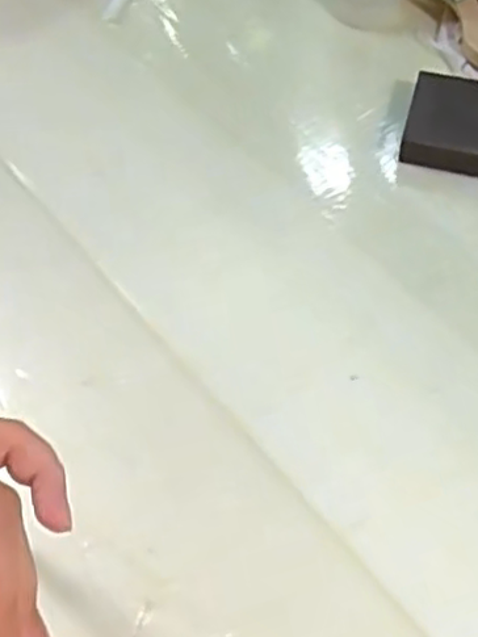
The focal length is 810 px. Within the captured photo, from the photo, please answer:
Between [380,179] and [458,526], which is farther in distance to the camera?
[380,179]

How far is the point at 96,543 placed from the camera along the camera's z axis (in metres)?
0.452

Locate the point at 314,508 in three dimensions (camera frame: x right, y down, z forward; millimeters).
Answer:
(41, 100, 451)

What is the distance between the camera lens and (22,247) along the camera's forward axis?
1.840ft

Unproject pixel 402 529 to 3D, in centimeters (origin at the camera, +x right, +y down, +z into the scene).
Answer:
(8.6, 10.9, 44.1)

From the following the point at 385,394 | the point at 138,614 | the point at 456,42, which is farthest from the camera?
the point at 456,42

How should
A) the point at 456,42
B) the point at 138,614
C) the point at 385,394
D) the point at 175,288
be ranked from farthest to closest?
the point at 456,42 > the point at 175,288 > the point at 385,394 > the point at 138,614

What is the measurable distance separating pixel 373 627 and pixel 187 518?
110mm

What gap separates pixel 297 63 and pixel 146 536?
36.9cm

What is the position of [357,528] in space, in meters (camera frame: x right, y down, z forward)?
(0.063, 0.109, 0.444)

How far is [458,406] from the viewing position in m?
0.468

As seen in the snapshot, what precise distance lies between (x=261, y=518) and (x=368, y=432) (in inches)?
2.95

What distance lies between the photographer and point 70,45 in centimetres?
66.6

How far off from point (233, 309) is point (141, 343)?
60 millimetres

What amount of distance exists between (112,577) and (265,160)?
29.2 centimetres

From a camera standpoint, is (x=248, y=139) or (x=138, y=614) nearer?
(x=138, y=614)

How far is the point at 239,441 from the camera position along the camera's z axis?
0.473m

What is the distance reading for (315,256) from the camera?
0.518m

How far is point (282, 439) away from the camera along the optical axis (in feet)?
1.551

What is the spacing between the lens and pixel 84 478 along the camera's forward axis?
1.548ft

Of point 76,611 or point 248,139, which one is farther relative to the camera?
point 248,139

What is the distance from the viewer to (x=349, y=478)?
0.457 m

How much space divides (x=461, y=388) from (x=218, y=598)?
175 millimetres
